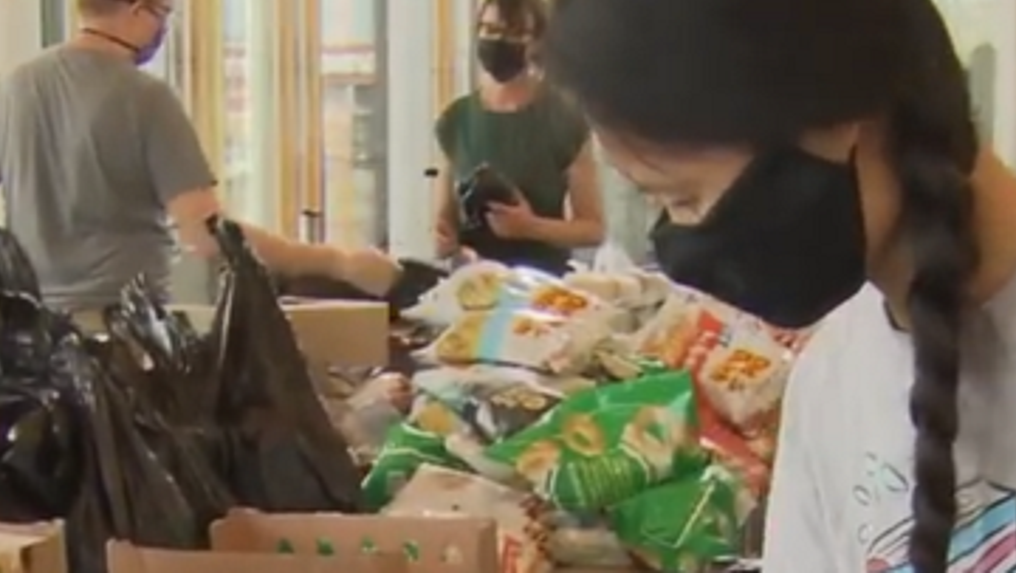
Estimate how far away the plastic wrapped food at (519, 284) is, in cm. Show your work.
Edges: (418, 321), (611, 273)
Actual size ≈ 25.8 cm
Size in pixels = √((611 - 418)² + (321 - 273)²) = 199 px
Focal length ≈ 1980 px
Distance from the camera = focal length × actual size / size in pixels = 1980 × 25.8 / 199 = 256.7 cm
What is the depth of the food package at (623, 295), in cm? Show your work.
Edges: (571, 272), (653, 312)
Actual size ≈ 11.8 cm
Size in pixels = √((653 - 571)² + (312 - 272)²) = 91 px
Distance from the camera = focal length × actual size / size in pixels = 1980 × 11.8 / 91 = 256.7 cm
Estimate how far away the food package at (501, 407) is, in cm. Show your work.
Edges: (418, 371), (588, 387)
Actual size ≈ 18.7 cm
Size in pixels = √((588 - 418)² + (387 - 371)²) = 171 px
Distance from the camera = focal length × actual size / size in pixels = 1980 × 18.7 / 171 = 216.5 cm
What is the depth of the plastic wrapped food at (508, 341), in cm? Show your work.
Edges: (440, 333), (597, 346)
Actual size ≈ 18.7 cm
Size in pixels = √((597 - 440)² + (346 - 333)²) = 158 px
Distance from the camera = focal length × actual size / size in pixels = 1980 × 18.7 / 158 = 234.3 cm
